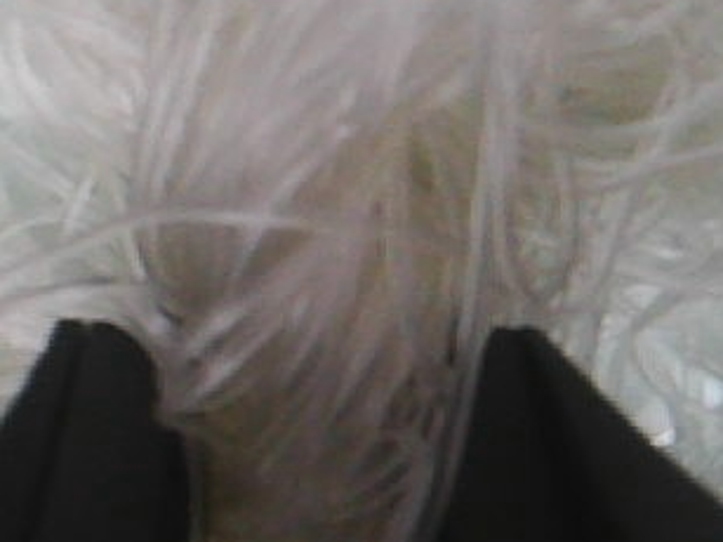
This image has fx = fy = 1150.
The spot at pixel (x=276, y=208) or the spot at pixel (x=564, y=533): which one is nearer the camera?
The spot at pixel (x=564, y=533).
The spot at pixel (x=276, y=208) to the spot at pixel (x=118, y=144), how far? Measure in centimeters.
~2.6 centimeters.
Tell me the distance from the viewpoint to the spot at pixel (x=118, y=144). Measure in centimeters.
~12.9 centimeters.
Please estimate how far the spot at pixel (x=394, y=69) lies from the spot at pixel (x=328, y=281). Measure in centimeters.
~2.2 centimeters.
